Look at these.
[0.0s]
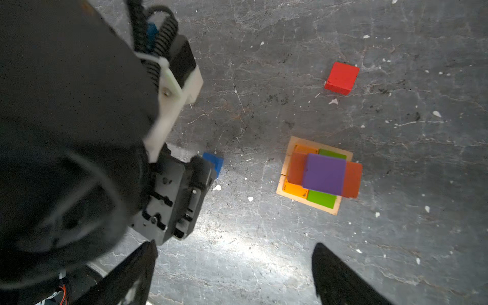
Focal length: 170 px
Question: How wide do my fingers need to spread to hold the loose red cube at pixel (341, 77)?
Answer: ~31 millimetres

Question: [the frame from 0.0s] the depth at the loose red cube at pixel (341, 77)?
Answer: ~216 millimetres

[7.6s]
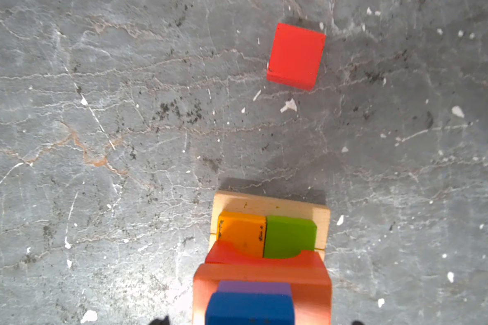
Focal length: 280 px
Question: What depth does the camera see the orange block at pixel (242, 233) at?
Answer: ~163 millimetres

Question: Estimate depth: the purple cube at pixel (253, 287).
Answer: ~110 millimetres

